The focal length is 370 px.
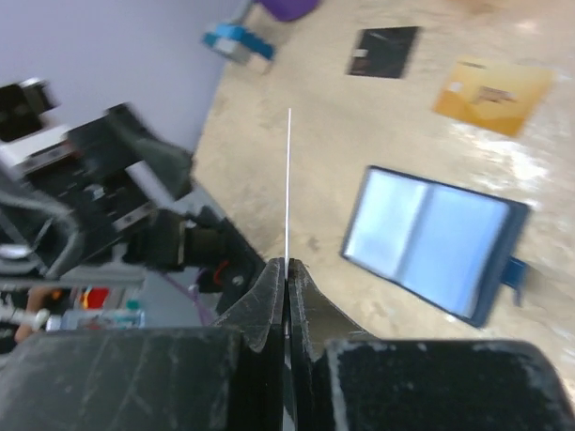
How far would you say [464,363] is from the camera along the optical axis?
3.1 centimetres

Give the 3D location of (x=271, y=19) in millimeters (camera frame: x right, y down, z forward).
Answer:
(-26, -313, 592)

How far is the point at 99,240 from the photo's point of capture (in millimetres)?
290

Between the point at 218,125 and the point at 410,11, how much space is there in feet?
1.30

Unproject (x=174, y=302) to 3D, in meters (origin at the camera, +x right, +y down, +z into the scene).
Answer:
(-0.220, 0.170, 0.717)

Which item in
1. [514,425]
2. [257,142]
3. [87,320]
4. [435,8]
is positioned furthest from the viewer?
[87,320]

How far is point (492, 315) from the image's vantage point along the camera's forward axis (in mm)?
282

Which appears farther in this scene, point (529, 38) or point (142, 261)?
point (142, 261)

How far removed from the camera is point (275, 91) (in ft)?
1.81

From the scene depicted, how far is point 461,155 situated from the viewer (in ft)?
1.04

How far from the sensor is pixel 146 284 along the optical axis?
842 mm

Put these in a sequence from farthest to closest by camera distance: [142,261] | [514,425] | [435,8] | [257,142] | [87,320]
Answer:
[87,320]
[257,142]
[142,261]
[435,8]
[514,425]

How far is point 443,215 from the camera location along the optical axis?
313 mm

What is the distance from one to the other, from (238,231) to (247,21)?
1.188 feet

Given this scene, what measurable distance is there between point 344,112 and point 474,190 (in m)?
0.19

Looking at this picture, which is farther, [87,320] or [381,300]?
[87,320]

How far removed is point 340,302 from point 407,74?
249mm

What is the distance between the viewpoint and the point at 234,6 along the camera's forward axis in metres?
0.70

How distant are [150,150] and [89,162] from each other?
0.178 ft

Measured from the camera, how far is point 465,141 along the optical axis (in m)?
0.32

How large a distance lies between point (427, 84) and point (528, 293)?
208mm

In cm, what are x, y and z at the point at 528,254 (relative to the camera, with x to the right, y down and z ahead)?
(17.8, 2.9, 26.8)

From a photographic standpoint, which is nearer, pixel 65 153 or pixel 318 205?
pixel 65 153
